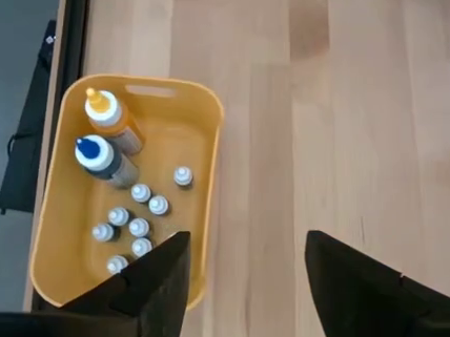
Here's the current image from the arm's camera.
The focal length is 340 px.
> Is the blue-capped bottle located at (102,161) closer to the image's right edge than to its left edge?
no
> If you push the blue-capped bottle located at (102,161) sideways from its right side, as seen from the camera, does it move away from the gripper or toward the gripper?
away from the gripper
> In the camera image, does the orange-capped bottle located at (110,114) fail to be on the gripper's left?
no
